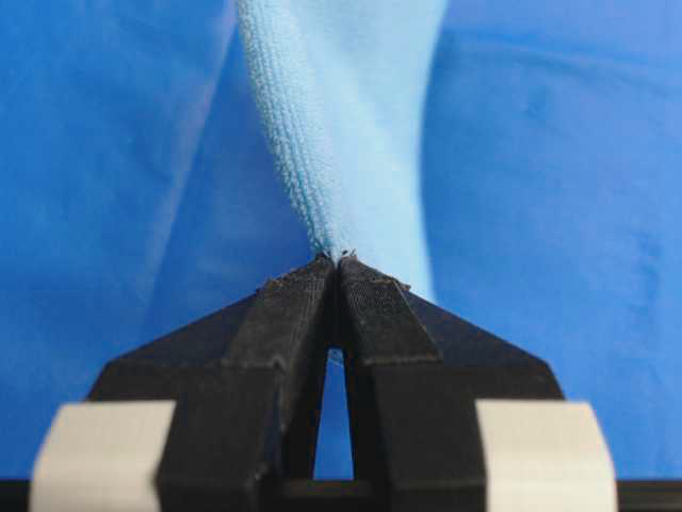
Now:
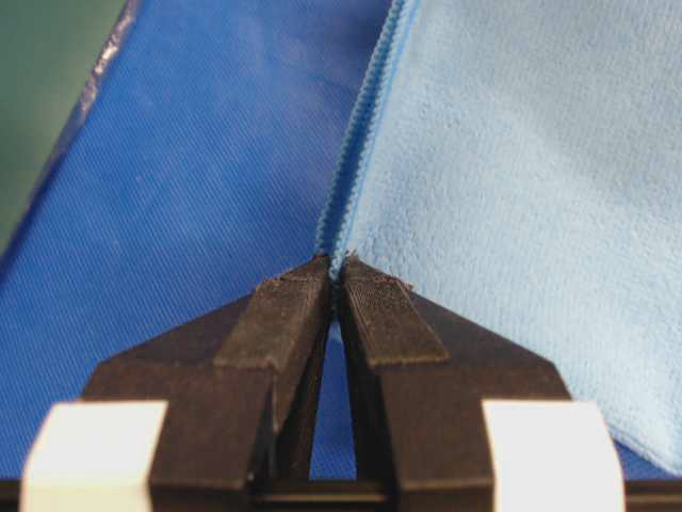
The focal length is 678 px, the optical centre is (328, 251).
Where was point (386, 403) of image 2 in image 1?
on the gripper
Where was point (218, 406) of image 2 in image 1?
on the gripper
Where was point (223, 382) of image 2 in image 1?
on the gripper
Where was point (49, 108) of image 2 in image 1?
out of view
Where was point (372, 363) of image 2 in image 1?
on the gripper
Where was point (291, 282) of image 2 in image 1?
on the gripper
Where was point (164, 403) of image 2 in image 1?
on the gripper
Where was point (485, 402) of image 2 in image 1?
on the gripper
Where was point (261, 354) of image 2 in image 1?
on the gripper
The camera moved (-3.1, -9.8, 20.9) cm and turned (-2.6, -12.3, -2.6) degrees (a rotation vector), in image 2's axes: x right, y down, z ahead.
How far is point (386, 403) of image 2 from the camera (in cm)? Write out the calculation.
In image 1: it moves with the camera, so can't triangulate
Depth ≈ 8.0 cm
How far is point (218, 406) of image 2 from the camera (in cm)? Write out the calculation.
In image 1: it moves with the camera, so can't triangulate
Depth ≈ 7.8 cm
